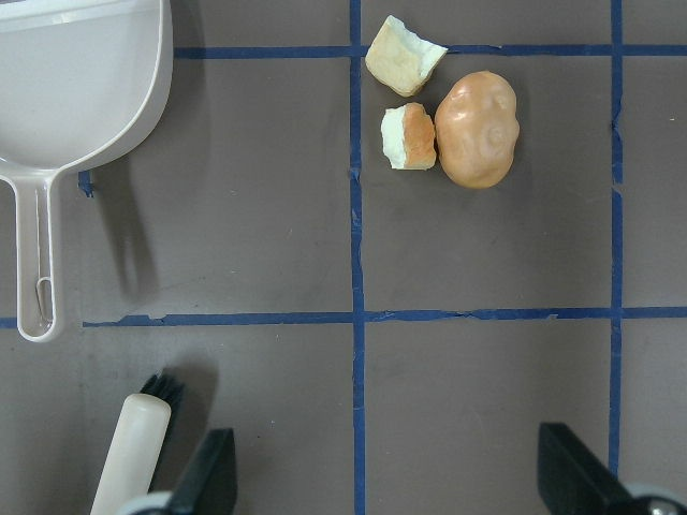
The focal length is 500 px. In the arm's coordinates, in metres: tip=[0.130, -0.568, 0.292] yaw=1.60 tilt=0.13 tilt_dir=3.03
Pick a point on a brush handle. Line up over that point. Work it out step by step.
Brush handle: pixel (144, 417)
Where the gripper would land: (354, 328)
Gap right in the picture ≈ -0.181 m
Gap up in the picture ≈ -0.068 m
Picture right, in the arm's axes = (cos(yaw), sin(yaw)) = (cos(1.60), sin(1.60)) = (-0.029, 1.000)
Picture up, in the arm's axes = (-sin(yaw), cos(yaw)) = (-1.000, -0.029)
Move = gap right × picture right + gap up × picture up = -0.181 × (-0.029, 1.000) + (-0.068) × (-1.000, -0.029) = (0.073, -0.179) m
New position = tip + move = (0.130, -0.568) + (0.073, -0.179) = (0.203, -0.747) m
Length of the move = √(0.073² + (-0.179)²) = 0.193 m
Lined up already (within 0.02 m)? 0.193 ≥ 0.02, so no
